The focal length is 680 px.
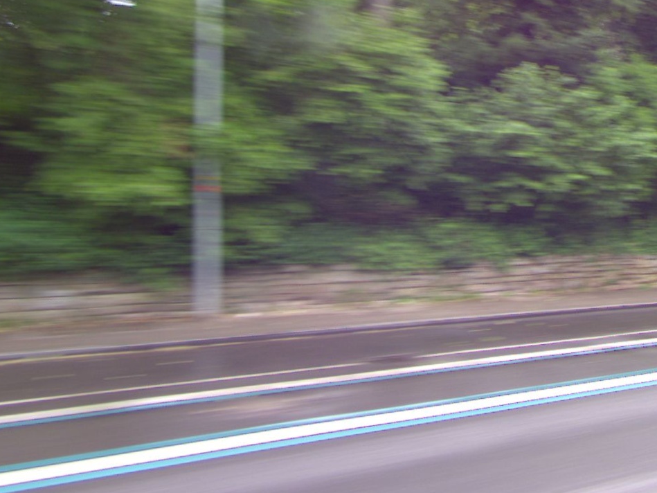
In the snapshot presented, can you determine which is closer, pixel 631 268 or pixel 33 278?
pixel 33 278

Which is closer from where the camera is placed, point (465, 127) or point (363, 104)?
point (363, 104)

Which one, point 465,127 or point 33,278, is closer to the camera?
point 33,278

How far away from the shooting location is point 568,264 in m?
14.1

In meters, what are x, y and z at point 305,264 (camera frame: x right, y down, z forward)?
(-0.36, 0.29, 12.13)

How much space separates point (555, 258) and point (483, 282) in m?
1.94

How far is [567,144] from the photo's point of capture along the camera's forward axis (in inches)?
531

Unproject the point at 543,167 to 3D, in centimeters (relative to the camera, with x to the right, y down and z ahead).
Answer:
(427, -149, 1301)

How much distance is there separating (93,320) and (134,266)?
1.00m

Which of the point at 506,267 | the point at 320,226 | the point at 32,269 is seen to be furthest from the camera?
the point at 506,267

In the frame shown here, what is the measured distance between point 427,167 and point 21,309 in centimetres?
814

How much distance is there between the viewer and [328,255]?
1218cm

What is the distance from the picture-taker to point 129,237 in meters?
11.0

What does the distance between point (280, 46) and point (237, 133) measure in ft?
7.22

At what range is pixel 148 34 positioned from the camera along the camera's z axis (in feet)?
39.1

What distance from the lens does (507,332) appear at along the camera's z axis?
13589 mm

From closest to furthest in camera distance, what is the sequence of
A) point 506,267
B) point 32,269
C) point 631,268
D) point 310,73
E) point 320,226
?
point 32,269 → point 310,73 → point 320,226 → point 506,267 → point 631,268

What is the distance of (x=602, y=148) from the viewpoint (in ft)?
41.8

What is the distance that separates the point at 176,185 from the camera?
10701 millimetres

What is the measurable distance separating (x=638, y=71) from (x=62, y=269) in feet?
41.0

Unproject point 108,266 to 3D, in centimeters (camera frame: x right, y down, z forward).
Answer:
(-322, 27, 1102)

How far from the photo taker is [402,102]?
36.9 feet

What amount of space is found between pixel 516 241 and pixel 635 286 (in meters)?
2.94
